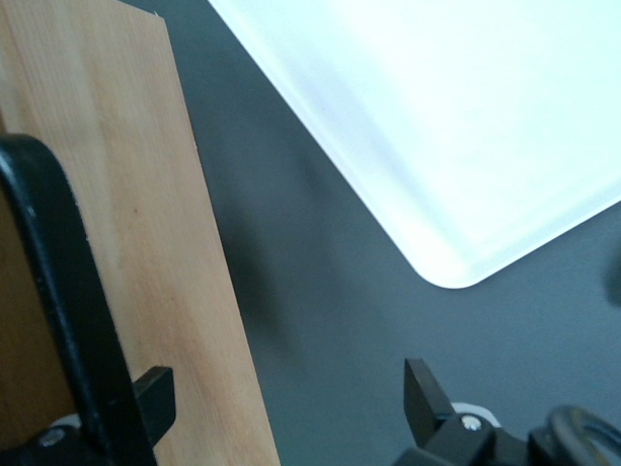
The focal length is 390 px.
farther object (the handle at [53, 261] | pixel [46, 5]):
pixel [46, 5]
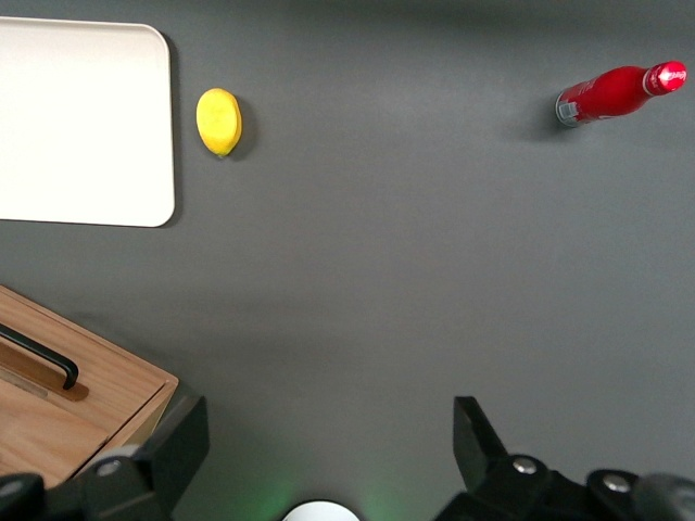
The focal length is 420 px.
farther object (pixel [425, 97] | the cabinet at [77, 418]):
pixel [425, 97]
